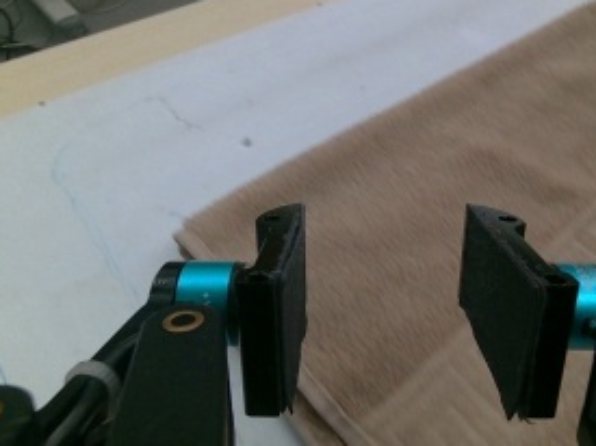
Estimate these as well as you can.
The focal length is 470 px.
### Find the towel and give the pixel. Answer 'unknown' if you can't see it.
column 551, row 156

